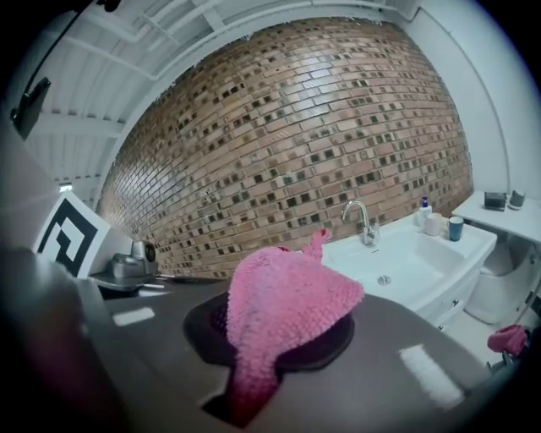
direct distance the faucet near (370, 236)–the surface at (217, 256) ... 37.3 inches
